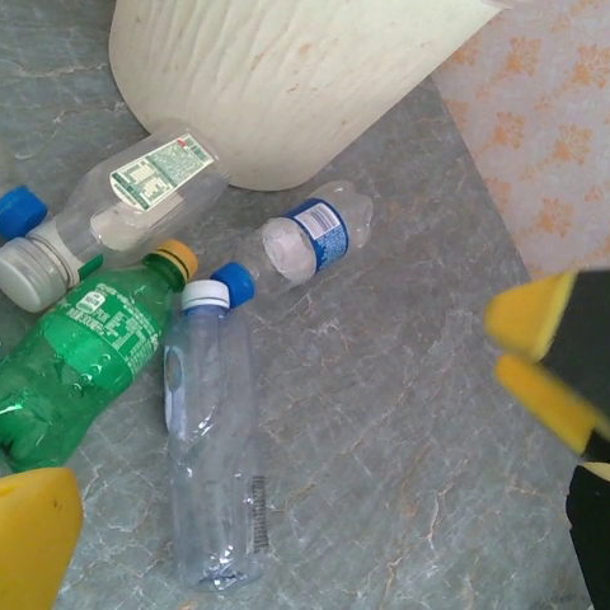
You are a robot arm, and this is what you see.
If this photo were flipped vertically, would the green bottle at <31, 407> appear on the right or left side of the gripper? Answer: Left
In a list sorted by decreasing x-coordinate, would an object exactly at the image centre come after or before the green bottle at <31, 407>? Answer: Before
